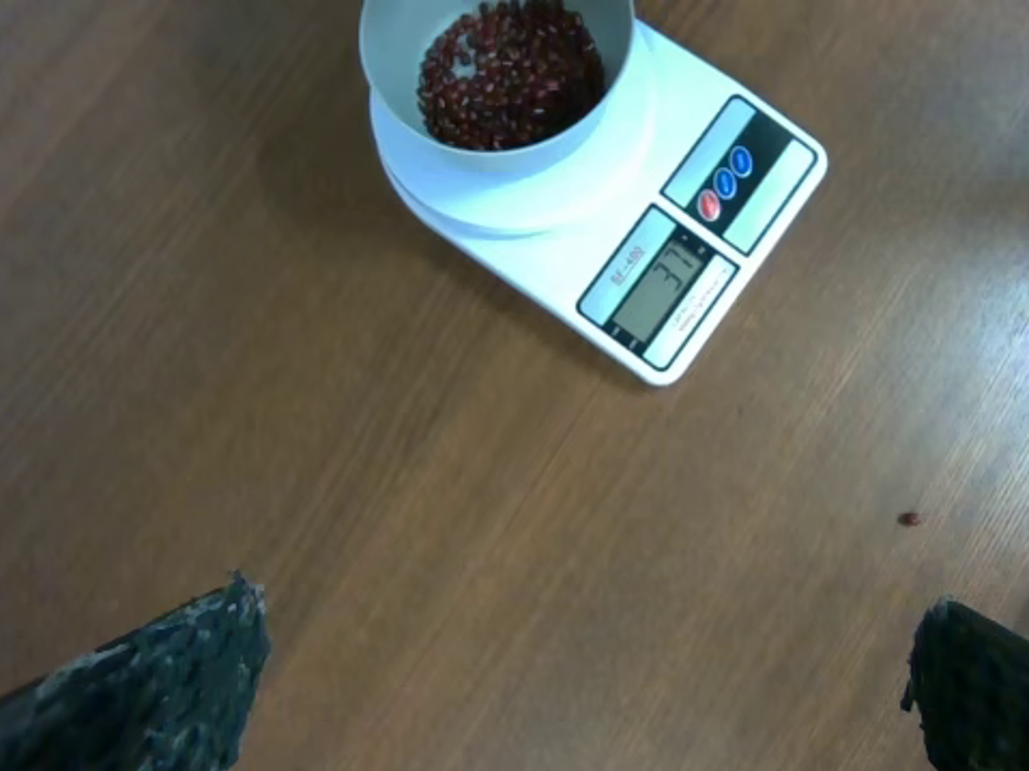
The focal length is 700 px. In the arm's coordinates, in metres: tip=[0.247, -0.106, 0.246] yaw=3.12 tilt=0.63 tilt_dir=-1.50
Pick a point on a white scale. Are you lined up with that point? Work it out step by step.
White scale: at (630, 235)
Where the gripper would land if it went straight down: (633, 542)
Offset right in the picture ≈ -0.001 m
Offset up in the picture ≈ 0.152 m
Picture right, in the arm's axes = (cos(yaw), sin(yaw)) = (cos(3.12), sin(3.12)) = (-1.000, 0.022)
Picture up, in the arm's axes = (-sin(yaw), cos(yaw)) = (-0.022, -1.000)
Move = offset right × picture right + offset up × picture up = -0.001 × (-1.000, 0.022) + 0.152 × (-0.022, -1.000) = (-0.002, -0.152) m
New position = tip + move = (0.247, -0.106) + (-0.002, -0.152) = (0.245, -0.258) m
Length of the move = √((-0.002)² + (-0.152)²) = 0.152 m
Lined up (within 0.02 m)? 0.152 ≥ 0.02, so no
